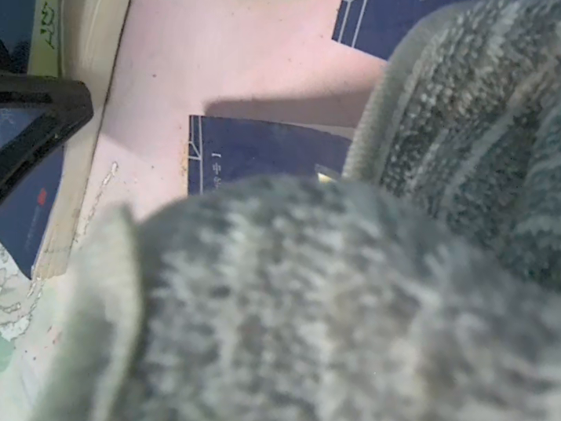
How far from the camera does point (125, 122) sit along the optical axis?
0.905ft

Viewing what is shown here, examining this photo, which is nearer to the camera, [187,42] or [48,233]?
[187,42]

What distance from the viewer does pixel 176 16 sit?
0.821ft

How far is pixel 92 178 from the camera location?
0.966 feet

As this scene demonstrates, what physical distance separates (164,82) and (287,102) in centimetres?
6.7

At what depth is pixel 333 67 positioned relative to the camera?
20.1cm

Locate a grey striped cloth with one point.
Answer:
[467, 369]

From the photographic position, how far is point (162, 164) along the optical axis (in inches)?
10.37

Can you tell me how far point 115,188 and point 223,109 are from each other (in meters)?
0.075

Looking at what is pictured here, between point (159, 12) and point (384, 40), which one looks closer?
point (384, 40)

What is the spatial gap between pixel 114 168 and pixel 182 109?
51mm

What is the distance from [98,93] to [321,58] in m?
0.122

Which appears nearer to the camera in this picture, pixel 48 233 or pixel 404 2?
pixel 404 2

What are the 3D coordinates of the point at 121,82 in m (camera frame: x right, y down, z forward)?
(-0.067, -0.055, 0.275)

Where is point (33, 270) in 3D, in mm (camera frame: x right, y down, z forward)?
(-115, 27, 315)

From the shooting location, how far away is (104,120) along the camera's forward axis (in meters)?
0.285

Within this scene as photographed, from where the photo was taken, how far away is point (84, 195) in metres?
0.301

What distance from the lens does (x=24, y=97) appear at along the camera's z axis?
0.242 m
